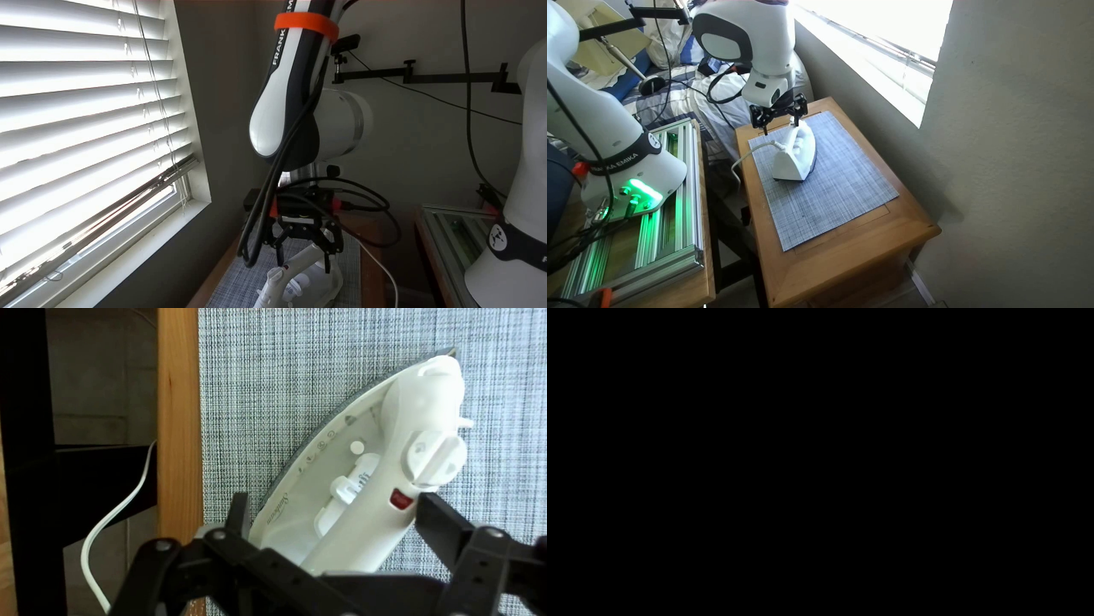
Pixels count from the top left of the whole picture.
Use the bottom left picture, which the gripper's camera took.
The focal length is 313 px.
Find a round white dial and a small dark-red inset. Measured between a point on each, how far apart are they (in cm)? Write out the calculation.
Round white dial: at (436, 458), depth ≈ 16.0 cm
Small dark-red inset: at (400, 499), depth ≈ 16.4 cm
Gap in the image plane ≈ 2.7 cm
Depth gap = 16.4 - 16.0 = 0.4 cm
Distance = sqrt(gap in the image plane^2 + depth gap^2) = sqrt(2.7^2 + 0.4^2) = 2.7 cm
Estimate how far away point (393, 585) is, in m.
0.09
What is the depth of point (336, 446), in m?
0.23
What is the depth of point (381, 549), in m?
0.17
